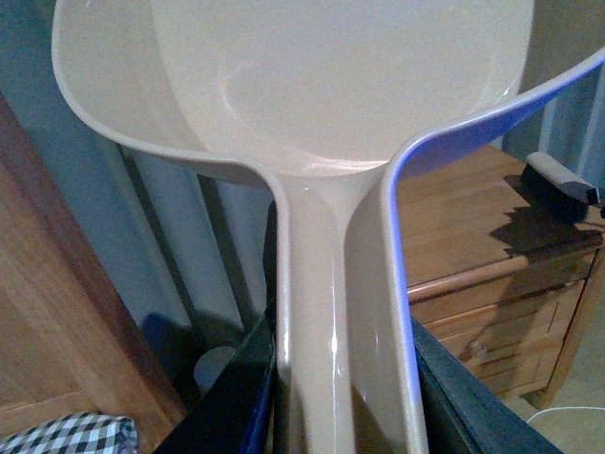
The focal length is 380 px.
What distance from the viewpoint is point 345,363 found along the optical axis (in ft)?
0.281

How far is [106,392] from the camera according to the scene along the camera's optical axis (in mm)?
417

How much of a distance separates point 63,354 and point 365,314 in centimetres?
41.3

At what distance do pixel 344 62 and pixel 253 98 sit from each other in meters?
0.046

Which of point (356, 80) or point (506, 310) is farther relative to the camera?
point (506, 310)

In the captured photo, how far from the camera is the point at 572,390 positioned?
2.820 ft

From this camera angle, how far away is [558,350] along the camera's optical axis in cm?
70.8

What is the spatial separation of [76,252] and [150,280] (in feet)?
1.785

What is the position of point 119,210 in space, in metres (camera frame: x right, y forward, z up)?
(-0.375, 0.777, 0.034)

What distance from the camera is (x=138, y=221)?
2.695ft

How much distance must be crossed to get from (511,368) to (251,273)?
56.0 centimetres

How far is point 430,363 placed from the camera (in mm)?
76

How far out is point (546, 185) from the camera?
0.610 metres

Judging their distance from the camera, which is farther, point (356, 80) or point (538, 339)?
point (538, 339)

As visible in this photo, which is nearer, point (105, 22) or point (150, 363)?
point (105, 22)

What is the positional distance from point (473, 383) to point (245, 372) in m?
0.044

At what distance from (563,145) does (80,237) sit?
1.134 m

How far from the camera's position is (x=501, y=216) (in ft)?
2.028

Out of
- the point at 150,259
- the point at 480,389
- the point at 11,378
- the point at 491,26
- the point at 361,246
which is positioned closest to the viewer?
the point at 480,389

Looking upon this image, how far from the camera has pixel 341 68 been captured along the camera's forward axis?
0.580ft

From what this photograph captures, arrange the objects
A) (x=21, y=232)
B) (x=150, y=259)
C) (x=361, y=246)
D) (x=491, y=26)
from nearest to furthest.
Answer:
(x=361, y=246)
(x=491, y=26)
(x=21, y=232)
(x=150, y=259)

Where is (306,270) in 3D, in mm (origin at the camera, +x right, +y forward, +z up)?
(1, 92, -10)

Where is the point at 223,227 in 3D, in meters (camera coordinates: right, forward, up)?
(-0.169, 0.817, -0.001)
